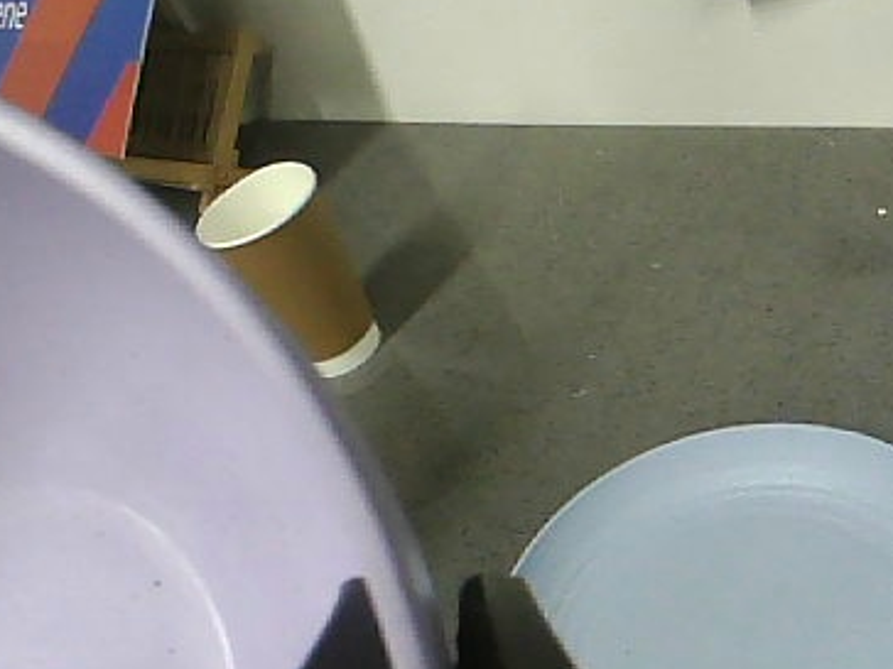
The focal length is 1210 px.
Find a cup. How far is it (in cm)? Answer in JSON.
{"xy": [273, 229], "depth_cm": 74.8}
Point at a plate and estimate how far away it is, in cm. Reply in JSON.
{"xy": [778, 599], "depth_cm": 54.1}
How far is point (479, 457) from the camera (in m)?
0.712
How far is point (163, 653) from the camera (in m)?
0.150
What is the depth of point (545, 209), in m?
0.888
